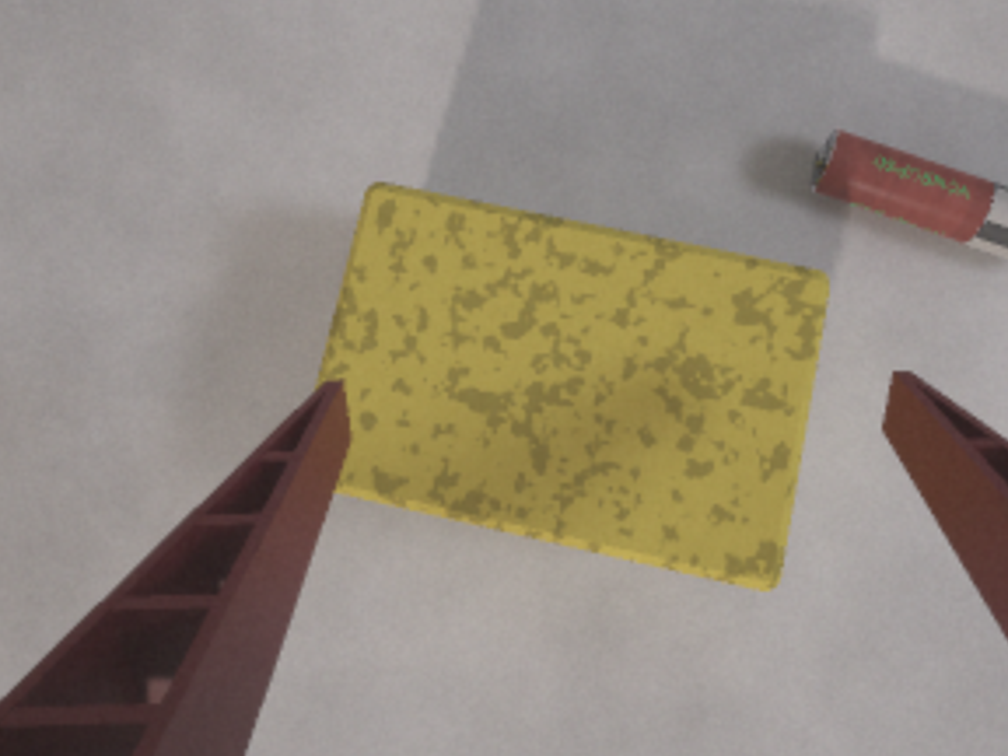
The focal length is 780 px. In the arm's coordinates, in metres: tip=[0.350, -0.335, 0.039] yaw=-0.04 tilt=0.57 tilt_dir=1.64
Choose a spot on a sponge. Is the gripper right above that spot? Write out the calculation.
Sponge: pixel (575, 383)
Where the gripper would land: (617, 401)
Offset right in the image ≈ -0.007 m
Offset up in the image ≈ 0.004 m
Image right, in the arm's axes = (cos(yaw), sin(yaw)) = (cos(-0.04), sin(-0.04)) = (0.999, -0.040)
Image up, in the arm's axes = (-sin(yaw), cos(yaw)) = (0.040, 0.999)
Move = offset right · image right + offset up · image up = -0.007 · (0.999, -0.040) + 0.004 · (0.040, 0.999) = (-0.007, 0.004) m
Goal = tip + move = (0.350, -0.335) + (-0.007, 0.004) = (0.343, -0.331) m
Distance to move = √((-0.007)² + 0.004²) = 0.008 m
Lined up (within 0.02 m)? 0.008 < 0.02, so yes
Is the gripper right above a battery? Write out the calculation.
Battery: pixel (939, 197)
Where the gripper would land: (617, 401)
Offset right in the image ≈ 0.068 m
Offset up in the image ≈ 0.041 m
Image right, in the arm's axes = (cos(yaw), sin(yaw)) = (cos(-0.04), sin(-0.04)) = (0.999, -0.040)
Image up, in the arm's axes = (-sin(yaw), cos(yaw)) = (0.040, 0.999)
Move = offset right · image right + offset up · image up = 0.068 · (0.999, -0.040) + 0.041 · (0.040, 0.999) = (0.070, 0.038) m
Goal = tip + move = (0.350, -0.335) + (0.070, 0.038) = (0.420, -0.297) m
Distance to move = √(0.070² + 0.038²) = 0.080 m
Lined up (within 0.02 m)? 0.080 ≥ 0.02, so no
